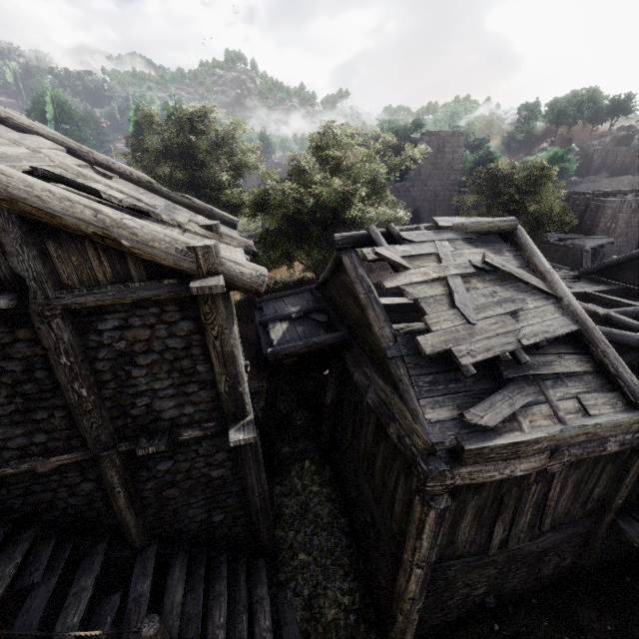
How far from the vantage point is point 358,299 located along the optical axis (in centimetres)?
760

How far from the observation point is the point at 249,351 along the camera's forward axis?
49.5 ft

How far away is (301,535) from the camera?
8.94m

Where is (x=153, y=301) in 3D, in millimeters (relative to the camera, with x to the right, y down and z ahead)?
(-2738, -304, 5262)

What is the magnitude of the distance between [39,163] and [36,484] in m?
5.80

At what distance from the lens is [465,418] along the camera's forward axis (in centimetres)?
561

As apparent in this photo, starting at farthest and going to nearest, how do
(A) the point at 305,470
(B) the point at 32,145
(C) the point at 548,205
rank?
(C) the point at 548,205 → (A) the point at 305,470 → (B) the point at 32,145

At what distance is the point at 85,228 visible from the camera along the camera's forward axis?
452cm

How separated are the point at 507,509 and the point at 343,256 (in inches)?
253

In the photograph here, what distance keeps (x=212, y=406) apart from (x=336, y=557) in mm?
5802

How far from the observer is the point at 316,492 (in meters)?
9.96

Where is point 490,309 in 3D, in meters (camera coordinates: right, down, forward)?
(3.64, -0.22, 6.79)

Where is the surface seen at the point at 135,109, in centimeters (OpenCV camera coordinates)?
(-2124, -2424, 3684)

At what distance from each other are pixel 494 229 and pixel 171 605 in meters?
11.4

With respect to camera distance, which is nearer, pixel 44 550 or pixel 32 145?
pixel 44 550

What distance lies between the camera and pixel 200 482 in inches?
267

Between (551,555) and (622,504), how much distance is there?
2027 mm

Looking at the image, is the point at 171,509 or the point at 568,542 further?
the point at 568,542

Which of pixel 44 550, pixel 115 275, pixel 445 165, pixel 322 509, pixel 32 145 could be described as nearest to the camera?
pixel 115 275

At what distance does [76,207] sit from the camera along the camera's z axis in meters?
4.44

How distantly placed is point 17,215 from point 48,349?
1995mm

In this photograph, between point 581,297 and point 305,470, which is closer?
point 305,470

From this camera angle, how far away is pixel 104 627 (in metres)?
5.54
